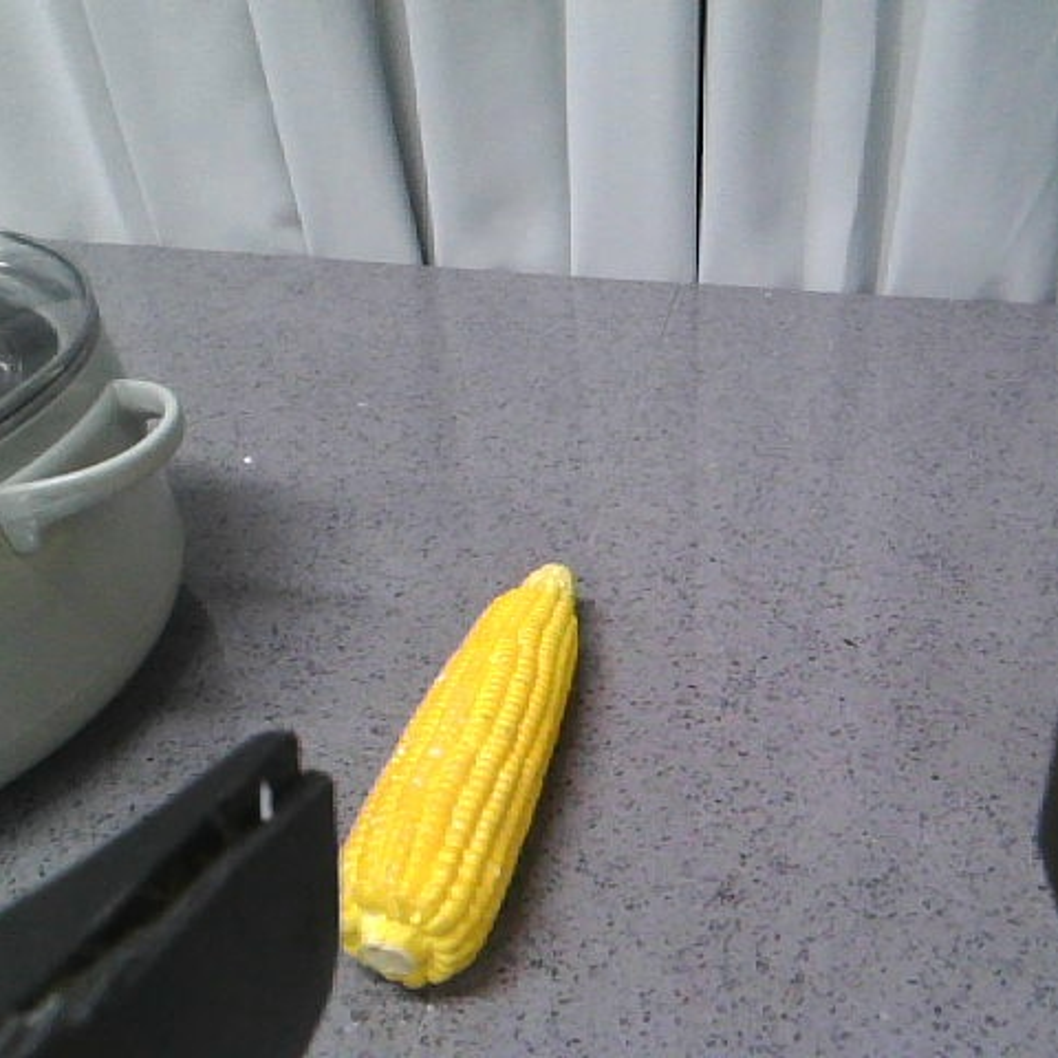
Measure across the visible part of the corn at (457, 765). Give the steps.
Real size ≈ 5.0 cm
Edge pixels: (400, 743), (541, 799)
Apparent size = √((541 − 400)² + (799 − 743)²) = 152 px
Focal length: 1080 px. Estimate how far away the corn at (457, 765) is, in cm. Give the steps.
Distance = focal length × real size / apparent size = 1080 × 5.0 / 152 = 35.5 cm
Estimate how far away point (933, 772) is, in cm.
39.9
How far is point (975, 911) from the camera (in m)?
0.353
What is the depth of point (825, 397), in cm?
62.7
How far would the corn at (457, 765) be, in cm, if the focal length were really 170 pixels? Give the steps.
Distance = focal length × real size / apparent size = 170 × 5.0 / 152 = 5.6 cm
